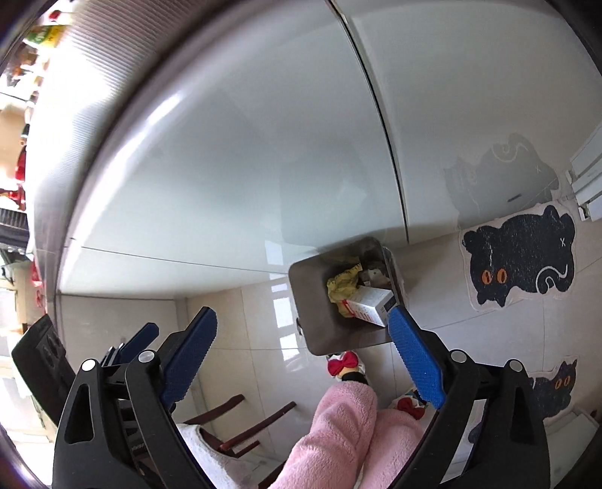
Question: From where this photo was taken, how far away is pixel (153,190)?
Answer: Approximately 0.162 meters.

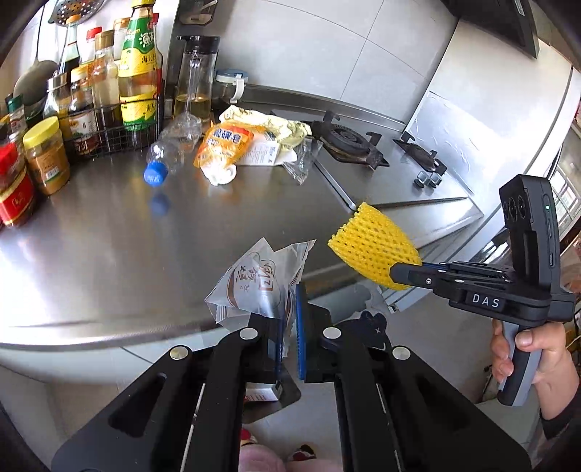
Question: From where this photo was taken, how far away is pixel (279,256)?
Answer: Approximately 0.141 meters.

